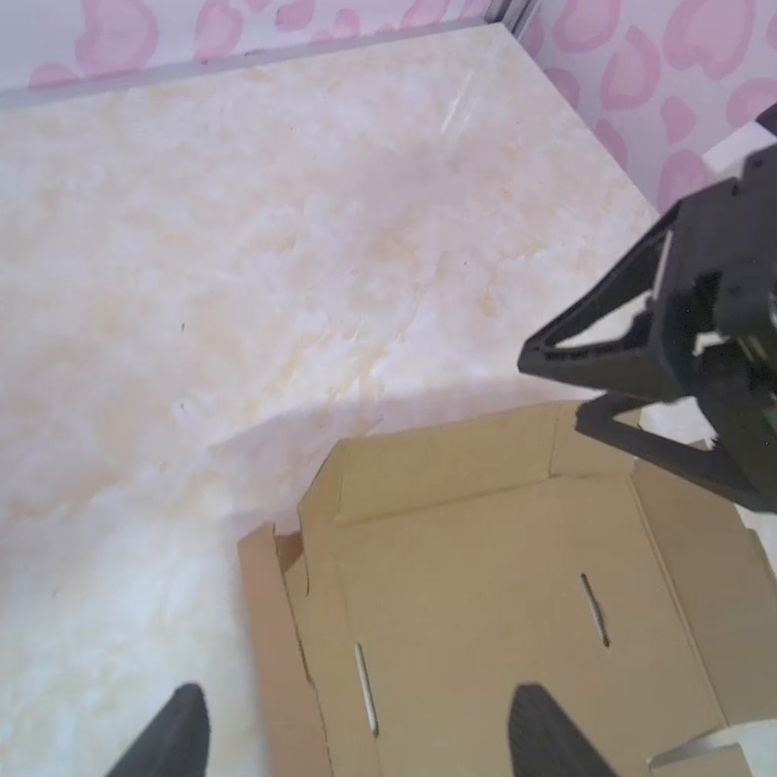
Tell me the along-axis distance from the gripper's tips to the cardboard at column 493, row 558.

17.5 centimetres

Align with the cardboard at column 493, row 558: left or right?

right

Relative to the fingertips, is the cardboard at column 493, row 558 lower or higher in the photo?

higher

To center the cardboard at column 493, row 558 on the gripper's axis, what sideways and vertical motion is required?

right 8.2 centimetres, then down 11.8 centimetres

